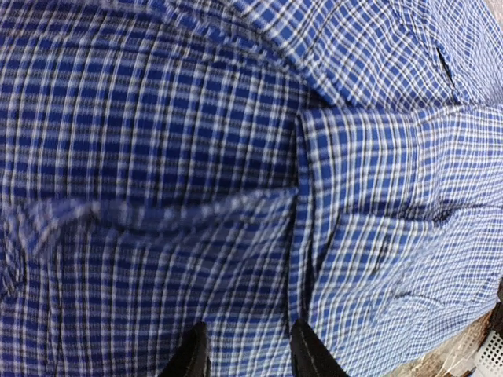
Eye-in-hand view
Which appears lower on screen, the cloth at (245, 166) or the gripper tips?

the gripper tips

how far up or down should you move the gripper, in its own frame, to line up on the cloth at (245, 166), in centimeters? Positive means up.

5.9

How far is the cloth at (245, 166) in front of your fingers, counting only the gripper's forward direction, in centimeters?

1.6

